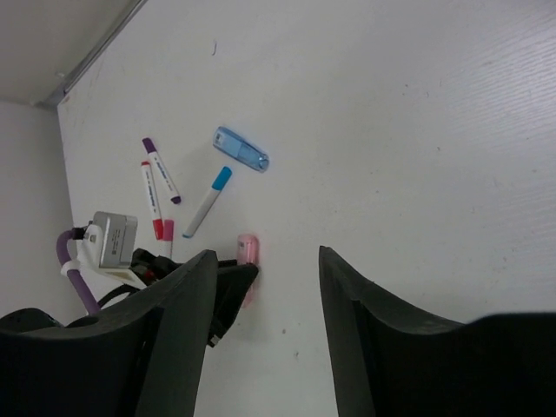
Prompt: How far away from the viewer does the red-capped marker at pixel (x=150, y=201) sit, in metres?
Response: 0.509 m

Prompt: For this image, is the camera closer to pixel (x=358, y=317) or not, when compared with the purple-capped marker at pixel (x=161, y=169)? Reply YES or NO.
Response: YES

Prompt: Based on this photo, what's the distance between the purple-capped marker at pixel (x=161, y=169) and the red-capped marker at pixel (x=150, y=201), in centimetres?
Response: 5.2 cm

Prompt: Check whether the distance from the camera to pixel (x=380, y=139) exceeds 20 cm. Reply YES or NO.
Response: YES

